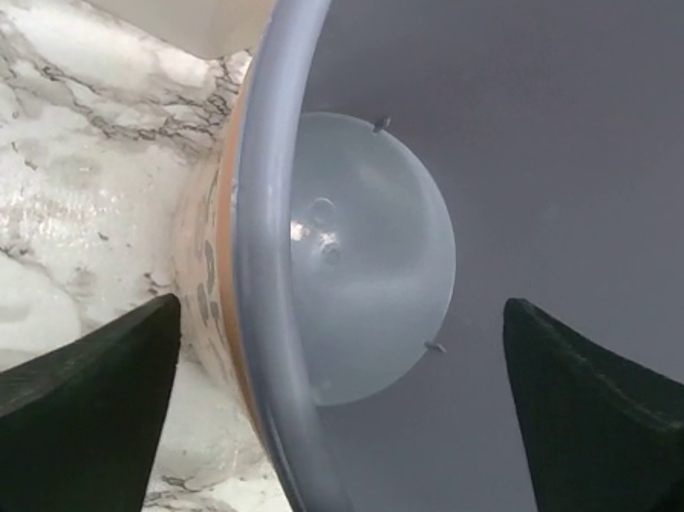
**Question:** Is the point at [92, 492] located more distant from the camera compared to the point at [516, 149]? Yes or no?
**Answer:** no

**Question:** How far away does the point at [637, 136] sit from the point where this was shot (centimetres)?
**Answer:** 26.8 cm

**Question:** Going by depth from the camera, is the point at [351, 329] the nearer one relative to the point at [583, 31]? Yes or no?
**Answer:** no

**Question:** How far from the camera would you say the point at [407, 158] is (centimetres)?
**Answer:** 37.8 cm

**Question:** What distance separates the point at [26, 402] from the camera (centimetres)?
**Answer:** 8.5 cm

